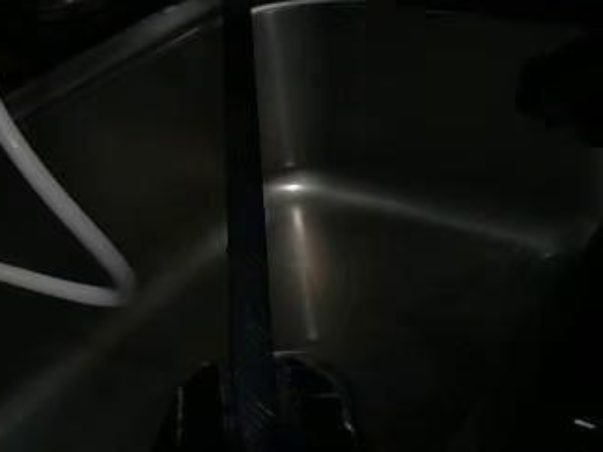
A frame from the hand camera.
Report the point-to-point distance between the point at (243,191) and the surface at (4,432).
16.7 inches
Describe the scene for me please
It's a very dark view into what looks like a metal sink or basin, with light glinting along its corner and edges. A white, bent tube-like loop comes in from the left, and a dark vertical bar runs down the middle. Much of the rest is lost in shadow.
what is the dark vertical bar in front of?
the metal basin
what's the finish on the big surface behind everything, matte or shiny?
It's a smooth, metallic-looking finish with soft, streaky highlights.
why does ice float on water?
Ice is less dense than liquid water because its molecules spread out into an open crystal structure when it freezes.
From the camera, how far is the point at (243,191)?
4.1 inches
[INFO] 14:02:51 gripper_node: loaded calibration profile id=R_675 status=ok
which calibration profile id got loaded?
The loaded calibration profile id is R_675.
